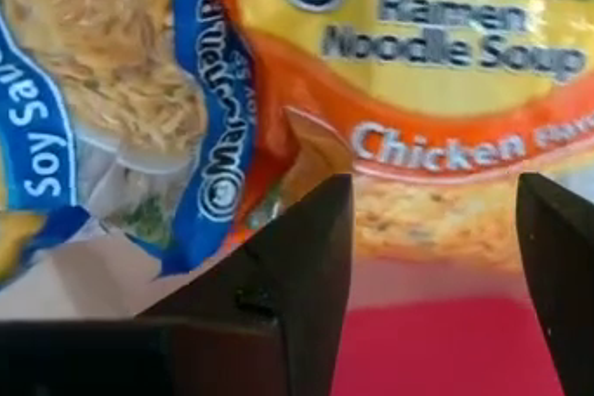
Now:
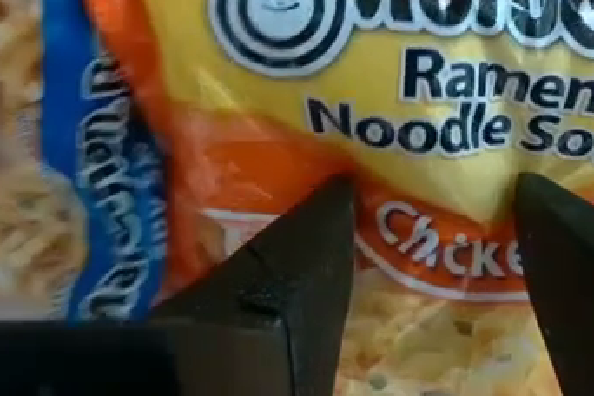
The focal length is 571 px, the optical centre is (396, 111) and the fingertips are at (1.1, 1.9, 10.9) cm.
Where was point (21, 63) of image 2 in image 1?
[161, 2]
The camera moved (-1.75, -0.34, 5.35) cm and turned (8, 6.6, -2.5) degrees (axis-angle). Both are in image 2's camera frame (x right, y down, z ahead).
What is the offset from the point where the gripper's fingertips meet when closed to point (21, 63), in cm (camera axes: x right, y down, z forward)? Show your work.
Same point in image 1: (161, 2)
Lens distortion: small
Without the rotation = (161, 2) rotated by (-8, -6.6, 2.5) degrees = (89, 67)
Shift in x = 89 - 21 = 68 px
Pixels from centre = 89 - 396 = -307 px
Depth = (focal length * move right - pixels from centre * move ahead) / shift = (571 * (-1.75) - (-307) * 5.35) / 68 = (-999.25 - (-1642.45)) / 68 = 643.2 / 68 = 9.5 cm
Right of the camera = (x - centre x) * depth / focal length = (21 - 396) * 9.5 / 571 = -6.2 cm
Down from the camera = (y - centre y) * depth / focal length = (63 - 111) * 9.5 / 571 = -0.8 cm
From the fingertips = (right, down, depth) - fingertips = (-6.2, -0.8, 9.5) - (1.1, 1.9, 10.9) = (-7.3, -2.7, -1.4) cm
Between the fingers? no
